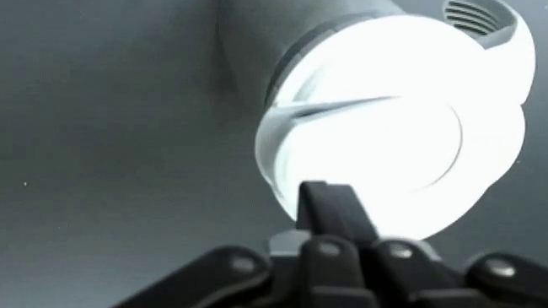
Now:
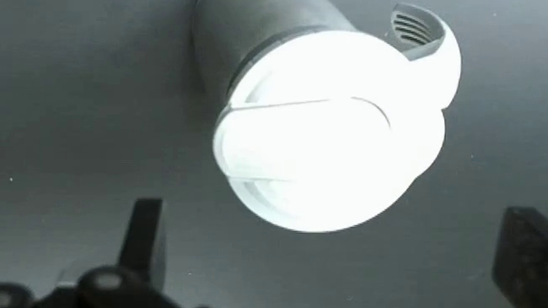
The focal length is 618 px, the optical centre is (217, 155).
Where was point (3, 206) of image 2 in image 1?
[16, 212]
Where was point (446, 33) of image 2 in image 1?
[517, 19]
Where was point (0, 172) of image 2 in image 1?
[13, 176]
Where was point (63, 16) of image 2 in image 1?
[80, 10]
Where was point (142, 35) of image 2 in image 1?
[164, 30]
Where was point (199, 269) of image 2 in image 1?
hidden
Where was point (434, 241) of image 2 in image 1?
[475, 252]
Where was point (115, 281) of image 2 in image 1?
on the gripper
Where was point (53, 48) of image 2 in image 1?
[69, 44]
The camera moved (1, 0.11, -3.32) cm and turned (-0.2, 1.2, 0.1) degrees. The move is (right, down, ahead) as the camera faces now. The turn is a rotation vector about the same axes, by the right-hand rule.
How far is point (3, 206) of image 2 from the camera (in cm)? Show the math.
Same point in image 1: (16, 212)
Lens distortion: small
Corrected for the turn = (16, 212) rotated by (0.2, -1.2, -0.1) degrees = (2, 211)
Parallax in y = 211 - 206 = 5 px, too small to triangulate
Depth ~ 51.6 cm
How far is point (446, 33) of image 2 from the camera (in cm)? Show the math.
Same point in image 1: (517, 19)
Lens distortion: small
Corrected for the turn = (517, 19) rotated by (0.2, -1.2, -0.1) degrees = (501, 18)
Parallax in x = 501 - 446 = 55 px
Pixels from centre = 501 - 217 = 284 px
Depth = (focal length * move right - pixels from centre * move ahead) / parallax = (618 * 1 - 284 * (-3.32)) / 55 = (618 - (-942.88)) / 55 = 1560.88 / 55 = 28.4 cm
